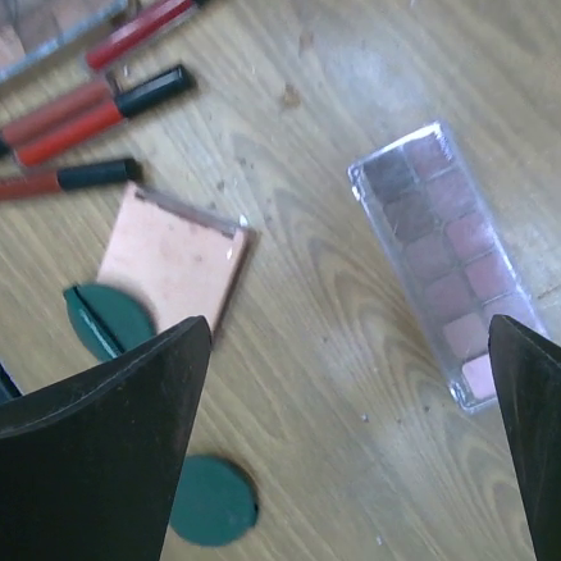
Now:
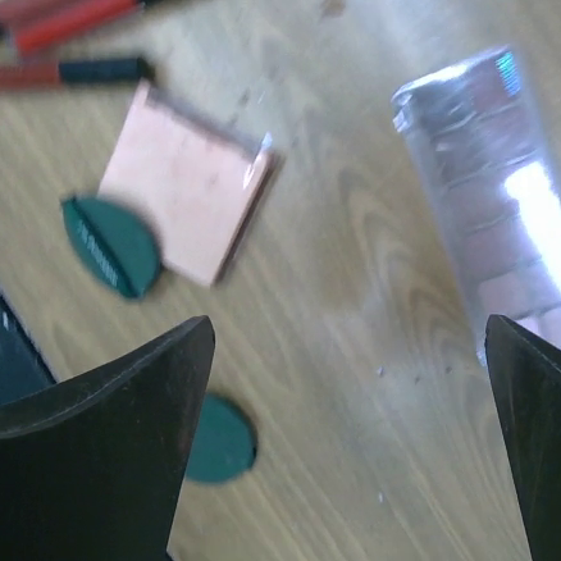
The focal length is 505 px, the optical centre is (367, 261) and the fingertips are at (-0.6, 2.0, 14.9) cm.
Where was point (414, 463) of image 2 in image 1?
[406, 502]
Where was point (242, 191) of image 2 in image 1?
[225, 265]
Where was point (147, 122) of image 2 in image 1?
[137, 214]
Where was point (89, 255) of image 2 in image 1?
[91, 336]
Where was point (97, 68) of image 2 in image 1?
[92, 172]
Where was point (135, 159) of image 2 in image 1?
[128, 247]
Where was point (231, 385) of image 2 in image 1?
[229, 446]
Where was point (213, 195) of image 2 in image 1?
[199, 271]
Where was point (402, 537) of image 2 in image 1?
out of view
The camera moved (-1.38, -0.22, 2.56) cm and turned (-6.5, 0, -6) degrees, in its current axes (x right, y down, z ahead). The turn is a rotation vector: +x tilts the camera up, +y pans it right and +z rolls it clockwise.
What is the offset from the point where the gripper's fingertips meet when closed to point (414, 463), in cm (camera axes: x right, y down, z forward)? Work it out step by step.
In image 1: (406, 502)
Lens distortion: small
Corrected for the turn = (406, 502) rotated by (6.5, 0, 6) degrees = (383, 438)
Parallax in x = 383 − 414 = -31 px
Pixels from centre = 383 − 367 = 16 px
Depth = (focal length × move right − pixels from centre × move ahead) / parallax = (505 × (-1.38) − 16 × 2.56) / (-31) = (-696.9 − 40.96) / (-31) = -737.86 / (-31) = 23.8 cm
Right of the camera = (x − centre x) × depth / focal length = (414 − 367) × 23.8 / 505 = 2.2 cm
Down from the camera = (y − centre y) × depth / focal length = (463 − 261) × 23.8 / 505 = 9.5 cm
Offset = (right, down, depth) − fingertips = (2.2, 9.5, 23.8) − (-0.6, 2.0, 14.9) = (2.8, 7.5, 8.9) cm
If I closed now, would that point be between the fingertips? no
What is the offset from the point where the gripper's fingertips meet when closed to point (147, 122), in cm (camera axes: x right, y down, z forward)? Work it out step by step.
In image 1: (137, 214)
Lens distortion: small
Corrected for the turn = (137, 214) rotated by (6.5, 0, 6) degrees = (142, 131)
Parallax in y = 131 − 122 = 9 px, too small to triangulate
Estimated depth ≈ 21.8 cm
Right of the camera = (x − centre x) × depth / focal length = (147 − 367) × 21.8 / 505 = -9.5 cm
Down from the camera = (y − centre y) × depth / focal length = (122 − 261) × 21.8 / 505 = -6.0 cm
Offset = (right, down, depth) − fingertips = (-9.5, -6.0, 21.8) − (-0.6, 2.0, 14.9) = (-8.9, -8.0, 6.9) cm
If I closed now, would that point be between the fingertips? no
